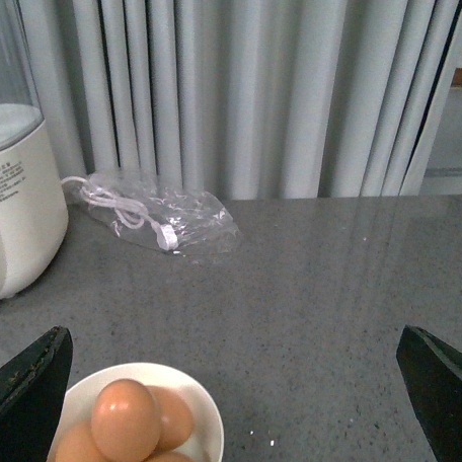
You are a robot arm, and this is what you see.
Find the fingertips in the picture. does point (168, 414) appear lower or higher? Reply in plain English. Point (168, 414) is lower in the picture.
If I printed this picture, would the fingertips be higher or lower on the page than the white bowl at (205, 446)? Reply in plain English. The fingertips are higher in the picture.
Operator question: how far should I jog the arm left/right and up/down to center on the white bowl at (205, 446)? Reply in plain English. The horizontal and vertical correction to target the white bowl is 0.0 in left and 6.9 in down.
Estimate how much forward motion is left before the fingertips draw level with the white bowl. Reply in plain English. Along the tool axis, the white bowl sits beyond the tool tip by 3.4 in.
